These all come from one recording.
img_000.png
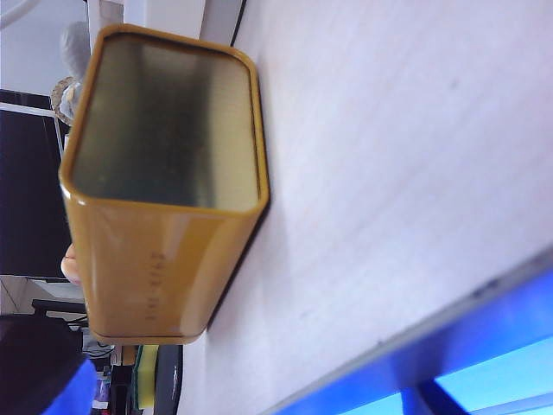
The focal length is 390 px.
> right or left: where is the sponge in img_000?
left
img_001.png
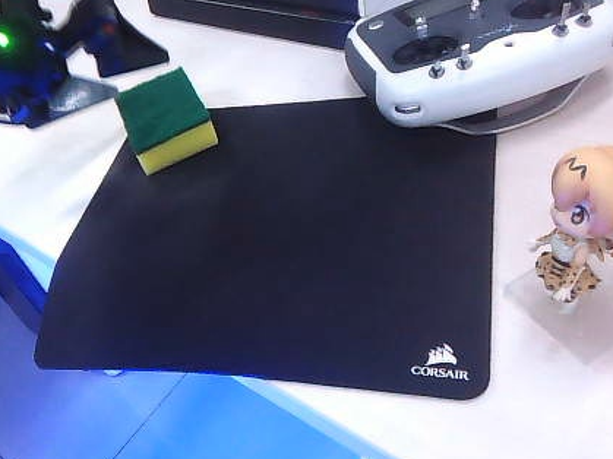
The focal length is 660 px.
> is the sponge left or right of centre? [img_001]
left
